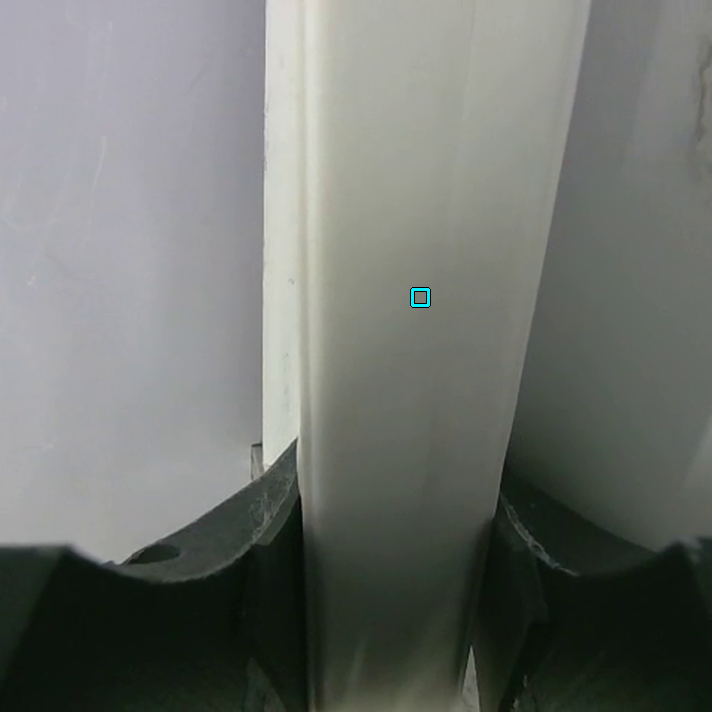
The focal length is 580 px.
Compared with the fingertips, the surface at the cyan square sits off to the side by 4 mm right.
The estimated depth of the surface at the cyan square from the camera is 73 mm.
